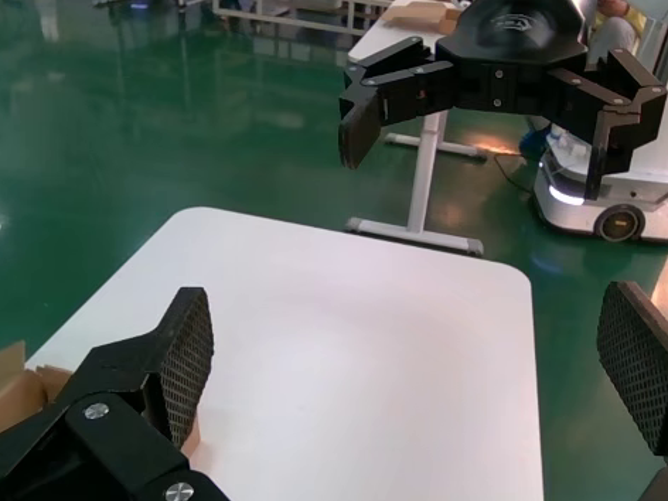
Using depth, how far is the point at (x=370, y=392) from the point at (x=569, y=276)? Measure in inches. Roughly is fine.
77 inches.
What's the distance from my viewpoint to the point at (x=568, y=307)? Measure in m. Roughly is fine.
2.30 metres.
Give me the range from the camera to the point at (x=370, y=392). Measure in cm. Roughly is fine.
75 centimetres.
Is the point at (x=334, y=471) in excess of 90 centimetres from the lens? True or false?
False.
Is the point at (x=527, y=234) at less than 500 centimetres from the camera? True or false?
True.
